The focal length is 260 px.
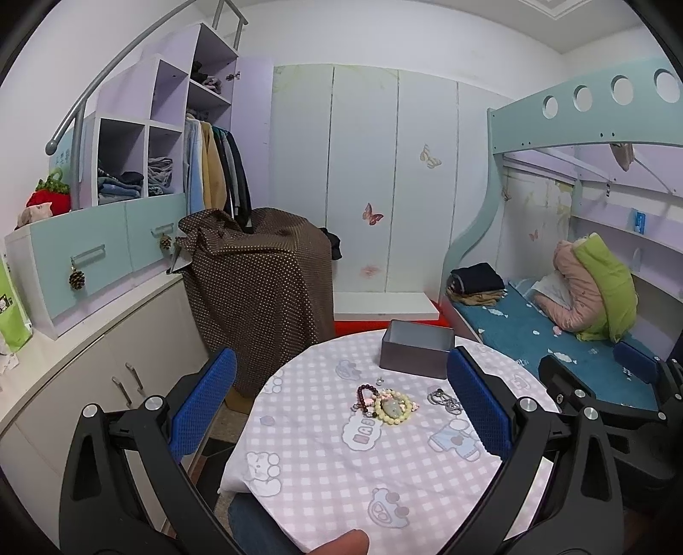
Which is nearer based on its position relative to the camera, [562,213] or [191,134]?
[191,134]

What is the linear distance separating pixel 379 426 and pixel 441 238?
4.680 feet

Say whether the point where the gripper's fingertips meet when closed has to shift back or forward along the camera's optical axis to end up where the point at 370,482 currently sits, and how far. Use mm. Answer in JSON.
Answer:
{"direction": "forward", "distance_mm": 134}

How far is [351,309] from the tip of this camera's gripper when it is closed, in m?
1.334

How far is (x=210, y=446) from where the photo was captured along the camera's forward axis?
0.886 meters

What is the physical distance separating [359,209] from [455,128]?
32.57 inches

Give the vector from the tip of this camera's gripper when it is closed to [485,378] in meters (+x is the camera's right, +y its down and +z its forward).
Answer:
(0.053, 0.003, -0.049)

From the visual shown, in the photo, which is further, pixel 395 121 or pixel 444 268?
pixel 444 268

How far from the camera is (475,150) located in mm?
1389

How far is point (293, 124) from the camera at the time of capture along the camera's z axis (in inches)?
53.85

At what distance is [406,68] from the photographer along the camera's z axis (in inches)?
48.64

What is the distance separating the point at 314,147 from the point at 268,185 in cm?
35.4

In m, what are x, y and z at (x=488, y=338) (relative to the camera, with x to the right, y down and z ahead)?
(0.692, 0.299, 1.073)

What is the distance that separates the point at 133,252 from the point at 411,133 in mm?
1534

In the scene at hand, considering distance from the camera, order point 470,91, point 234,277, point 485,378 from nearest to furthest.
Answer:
point 485,378 < point 234,277 < point 470,91

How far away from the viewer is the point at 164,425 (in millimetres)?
56

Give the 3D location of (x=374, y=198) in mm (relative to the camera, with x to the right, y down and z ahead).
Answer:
(191, -458, 1519)

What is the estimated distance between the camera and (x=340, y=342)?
0.601 meters

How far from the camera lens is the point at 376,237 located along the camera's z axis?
5.235 ft

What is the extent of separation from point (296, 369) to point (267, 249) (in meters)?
0.481

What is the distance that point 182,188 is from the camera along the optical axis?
0.932 meters

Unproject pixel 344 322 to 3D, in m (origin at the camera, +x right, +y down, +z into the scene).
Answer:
(0.011, 0.260, 1.403)

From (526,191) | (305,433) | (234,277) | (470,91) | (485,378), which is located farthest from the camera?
(526,191)

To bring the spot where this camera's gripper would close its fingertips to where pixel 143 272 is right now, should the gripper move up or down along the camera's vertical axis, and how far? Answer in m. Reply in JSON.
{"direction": "up", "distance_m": 0.043}

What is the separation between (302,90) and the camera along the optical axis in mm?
1293

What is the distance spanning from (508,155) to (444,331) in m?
1.510

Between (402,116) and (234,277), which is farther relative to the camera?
(402,116)
